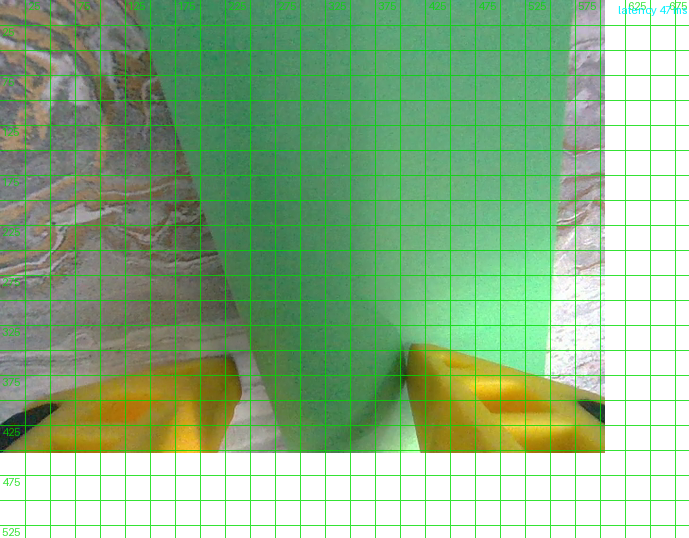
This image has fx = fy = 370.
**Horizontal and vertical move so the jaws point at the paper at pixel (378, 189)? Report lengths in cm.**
1.4 cm to the right, 4.4 cm up.

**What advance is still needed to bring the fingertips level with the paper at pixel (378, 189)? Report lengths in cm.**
Roughly 0.8 cm.

